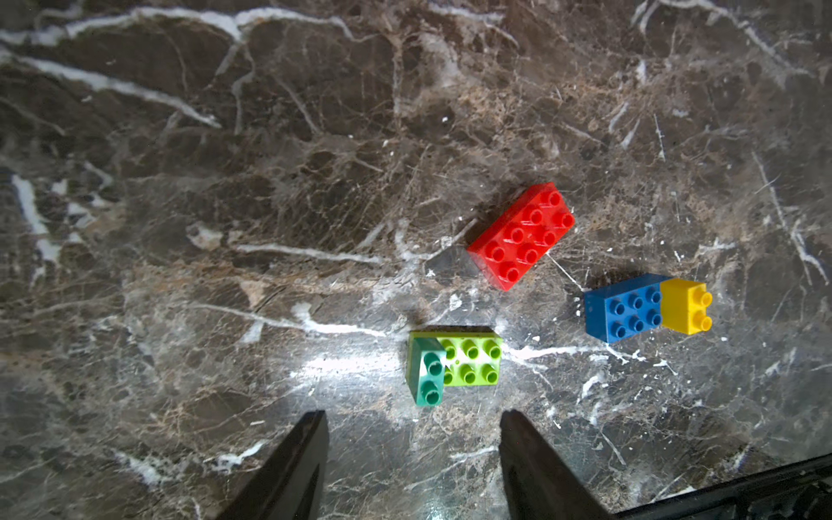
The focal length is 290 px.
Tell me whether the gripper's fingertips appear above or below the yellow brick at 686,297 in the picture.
Below.

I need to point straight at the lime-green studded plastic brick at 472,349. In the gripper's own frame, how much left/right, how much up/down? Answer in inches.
right by 1.6, down by 1.9

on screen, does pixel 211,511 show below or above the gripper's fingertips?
Below.

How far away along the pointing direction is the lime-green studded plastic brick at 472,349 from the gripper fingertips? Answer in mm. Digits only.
85

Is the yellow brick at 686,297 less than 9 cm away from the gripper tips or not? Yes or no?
No.

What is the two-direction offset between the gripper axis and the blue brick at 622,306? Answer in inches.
right by 5.8, down by 1.2

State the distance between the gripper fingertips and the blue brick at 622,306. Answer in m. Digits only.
0.183

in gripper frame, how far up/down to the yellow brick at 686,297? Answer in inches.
down by 0.9

